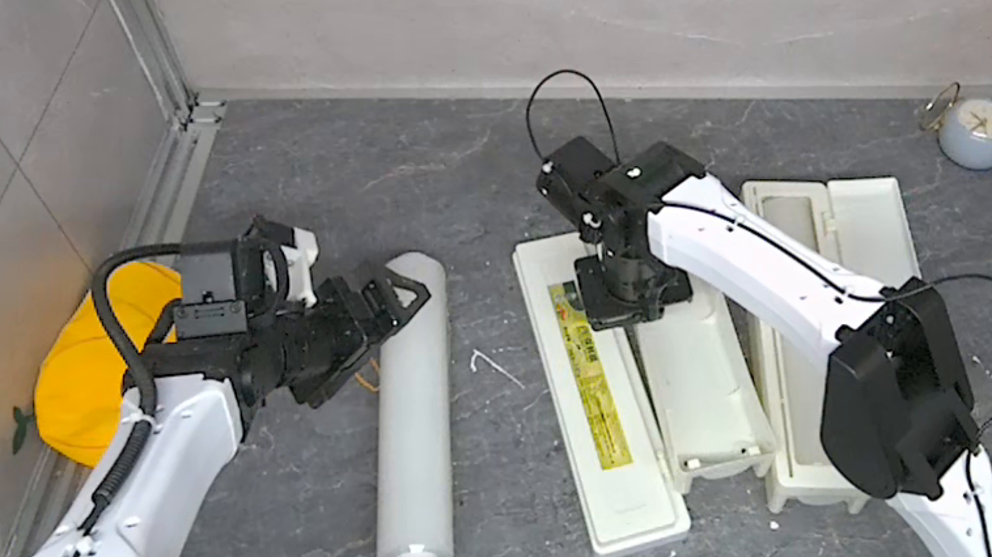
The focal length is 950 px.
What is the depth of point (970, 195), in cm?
113.4
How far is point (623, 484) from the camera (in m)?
0.877
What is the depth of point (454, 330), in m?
1.003
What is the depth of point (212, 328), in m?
0.680
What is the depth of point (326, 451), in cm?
92.4
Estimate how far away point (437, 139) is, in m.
1.188
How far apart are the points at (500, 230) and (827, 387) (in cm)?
55.7
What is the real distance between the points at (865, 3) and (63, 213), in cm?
93.7
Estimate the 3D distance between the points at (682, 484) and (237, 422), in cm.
41.5
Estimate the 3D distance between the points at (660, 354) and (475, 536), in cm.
24.4
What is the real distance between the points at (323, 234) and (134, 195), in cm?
28.5
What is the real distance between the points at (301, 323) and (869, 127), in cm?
75.3
